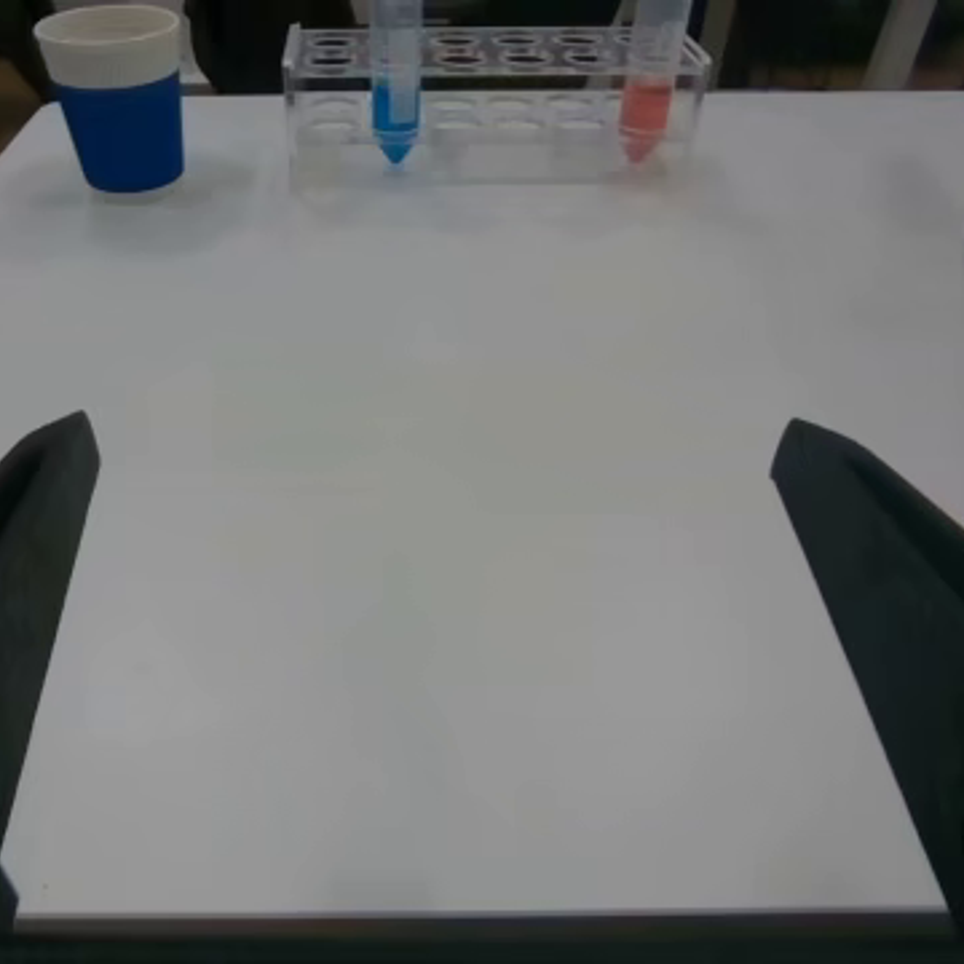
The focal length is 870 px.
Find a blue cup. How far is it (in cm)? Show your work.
Pixel: (111, 44)
Endpoints: (59, 100), (179, 97)
Apparent span = √((179 − 59)² + (100 − 97)²) = 120 px
Real span ≈ 6.4 cm
Distance = focal length × real span ÷ apparent span = 870 × 6.4 ÷ 120 = 46.4 cm
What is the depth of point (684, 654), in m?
0.268
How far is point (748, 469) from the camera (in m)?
0.330
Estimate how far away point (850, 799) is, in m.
0.233
